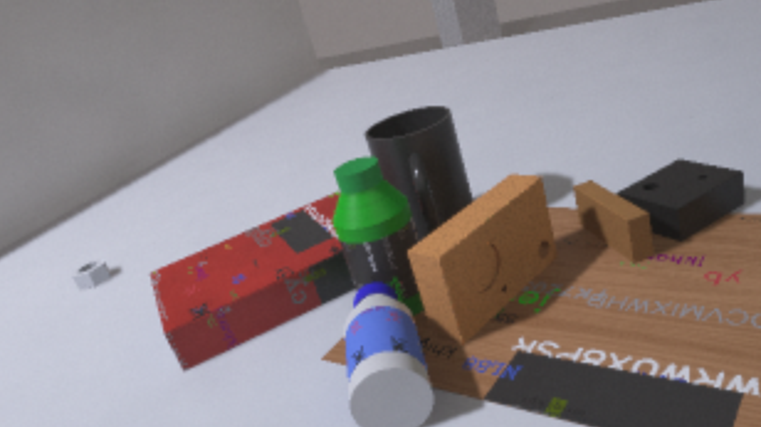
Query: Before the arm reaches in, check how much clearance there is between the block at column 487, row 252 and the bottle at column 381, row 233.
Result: 26 mm
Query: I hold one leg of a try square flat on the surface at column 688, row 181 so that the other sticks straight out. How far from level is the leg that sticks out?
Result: 90°
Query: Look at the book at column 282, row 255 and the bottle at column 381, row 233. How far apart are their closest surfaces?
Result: 19 mm
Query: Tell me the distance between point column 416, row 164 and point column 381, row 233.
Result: 72 mm
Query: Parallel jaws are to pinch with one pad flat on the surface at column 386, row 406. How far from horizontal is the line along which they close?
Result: 0°
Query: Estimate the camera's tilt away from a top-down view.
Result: 68°
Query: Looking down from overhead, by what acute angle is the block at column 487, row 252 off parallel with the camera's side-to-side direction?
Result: 45°
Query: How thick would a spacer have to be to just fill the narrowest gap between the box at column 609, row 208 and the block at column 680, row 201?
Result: 9 mm
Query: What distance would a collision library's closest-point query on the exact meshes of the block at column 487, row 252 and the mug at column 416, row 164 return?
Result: 41 mm
